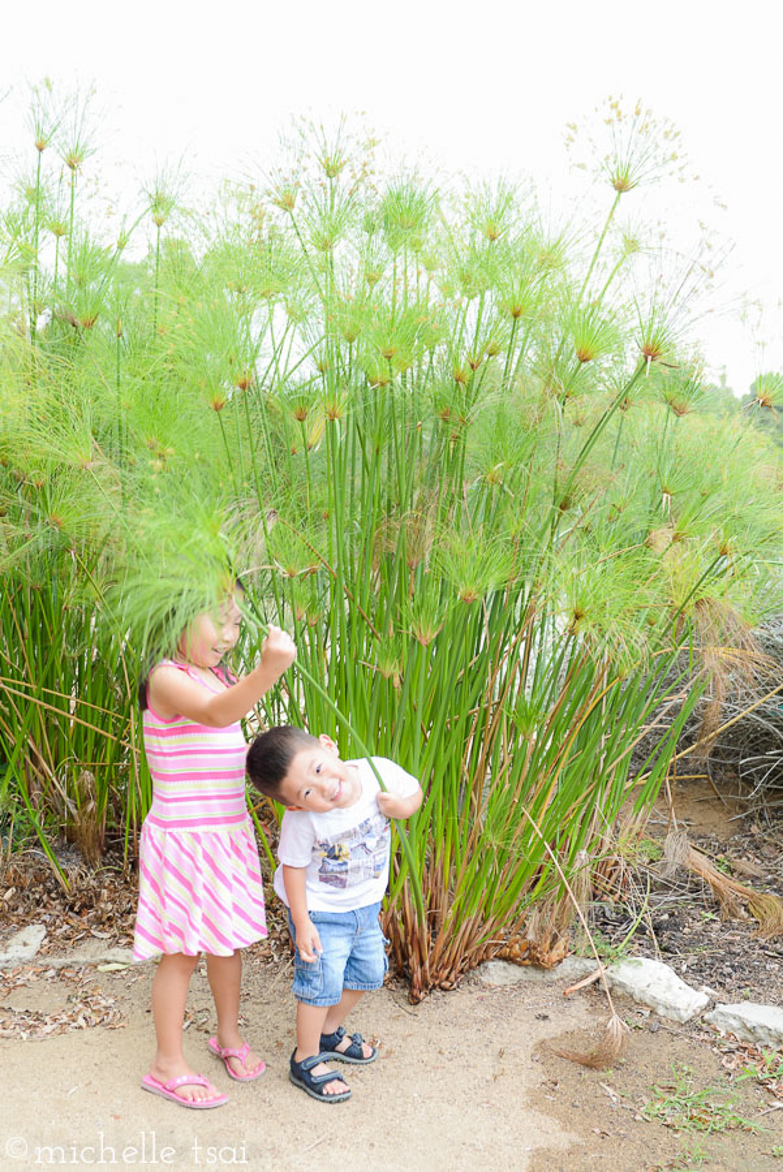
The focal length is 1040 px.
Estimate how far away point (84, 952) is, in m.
2.926
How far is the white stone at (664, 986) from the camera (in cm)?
277.9
